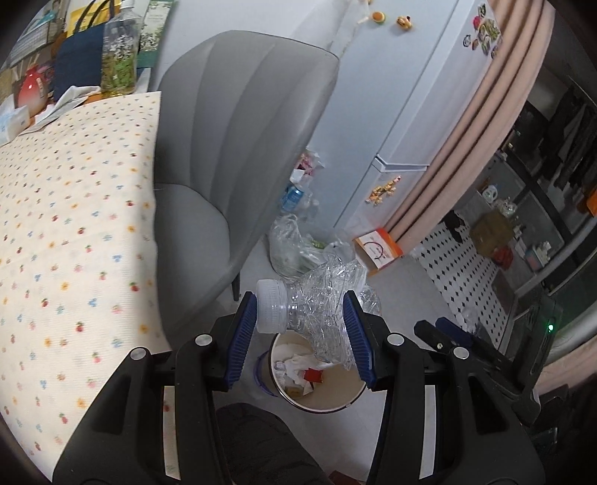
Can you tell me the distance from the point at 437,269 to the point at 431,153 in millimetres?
917

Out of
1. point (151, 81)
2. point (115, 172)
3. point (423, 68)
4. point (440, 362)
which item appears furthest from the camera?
point (151, 81)

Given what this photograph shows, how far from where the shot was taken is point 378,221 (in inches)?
48.13

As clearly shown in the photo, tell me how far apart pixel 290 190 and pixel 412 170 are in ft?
1.897

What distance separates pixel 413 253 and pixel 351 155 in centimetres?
92.7

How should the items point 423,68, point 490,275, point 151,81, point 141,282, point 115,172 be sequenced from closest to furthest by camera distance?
point 141,282, point 115,172, point 423,68, point 151,81, point 490,275

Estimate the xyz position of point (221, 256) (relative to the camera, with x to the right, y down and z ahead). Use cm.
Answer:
(-17.7, 3.9, 50.7)

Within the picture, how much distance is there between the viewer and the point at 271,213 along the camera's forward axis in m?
0.428

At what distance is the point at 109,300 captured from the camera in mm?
116

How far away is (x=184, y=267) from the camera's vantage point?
1.504 ft

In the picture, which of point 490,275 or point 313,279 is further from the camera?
point 490,275

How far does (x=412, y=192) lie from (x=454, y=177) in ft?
0.879

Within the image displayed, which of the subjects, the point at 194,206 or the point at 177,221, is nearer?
the point at 177,221

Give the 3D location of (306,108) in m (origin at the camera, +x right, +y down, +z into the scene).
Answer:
(0.014, -0.210, 0.327)

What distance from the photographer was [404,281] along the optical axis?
1261 millimetres

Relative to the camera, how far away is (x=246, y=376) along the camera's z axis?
28.61 inches

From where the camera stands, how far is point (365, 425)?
697 millimetres

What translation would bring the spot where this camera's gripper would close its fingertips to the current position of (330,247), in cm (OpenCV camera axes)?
(12.7, -0.1, 78.3)

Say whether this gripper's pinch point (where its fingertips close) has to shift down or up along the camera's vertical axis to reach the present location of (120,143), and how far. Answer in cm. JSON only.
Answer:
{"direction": "up", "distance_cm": 16.0}

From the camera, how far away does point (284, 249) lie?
3.095 feet

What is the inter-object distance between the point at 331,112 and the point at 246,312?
1.016 metres

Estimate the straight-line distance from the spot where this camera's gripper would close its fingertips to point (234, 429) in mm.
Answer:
305

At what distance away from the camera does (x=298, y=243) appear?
3.060ft

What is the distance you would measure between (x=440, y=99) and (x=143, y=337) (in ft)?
3.183

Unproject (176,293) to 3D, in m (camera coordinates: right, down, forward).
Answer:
(-0.252, 0.112, 0.419)

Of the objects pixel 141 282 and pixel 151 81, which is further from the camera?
pixel 151 81

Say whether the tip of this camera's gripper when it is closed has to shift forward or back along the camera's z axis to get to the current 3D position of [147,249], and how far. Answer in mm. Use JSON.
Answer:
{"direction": "forward", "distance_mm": 40}
